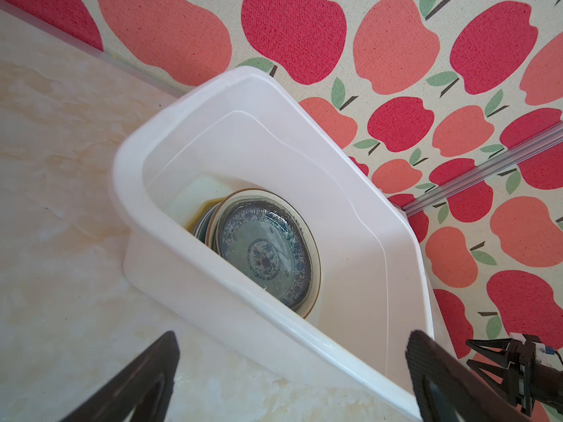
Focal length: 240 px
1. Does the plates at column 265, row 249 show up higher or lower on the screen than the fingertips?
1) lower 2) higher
2)
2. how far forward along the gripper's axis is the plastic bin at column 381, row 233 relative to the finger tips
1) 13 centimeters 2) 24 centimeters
2)
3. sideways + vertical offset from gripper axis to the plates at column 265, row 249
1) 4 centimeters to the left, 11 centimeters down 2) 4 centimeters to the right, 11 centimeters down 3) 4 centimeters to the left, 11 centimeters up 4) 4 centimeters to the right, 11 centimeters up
1)
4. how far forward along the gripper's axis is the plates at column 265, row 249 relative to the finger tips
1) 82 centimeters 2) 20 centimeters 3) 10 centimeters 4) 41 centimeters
2)
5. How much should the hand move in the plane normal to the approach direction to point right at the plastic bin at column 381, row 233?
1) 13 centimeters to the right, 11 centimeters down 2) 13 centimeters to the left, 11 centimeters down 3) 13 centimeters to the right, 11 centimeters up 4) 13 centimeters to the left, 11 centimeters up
1)
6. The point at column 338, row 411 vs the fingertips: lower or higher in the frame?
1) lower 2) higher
1)
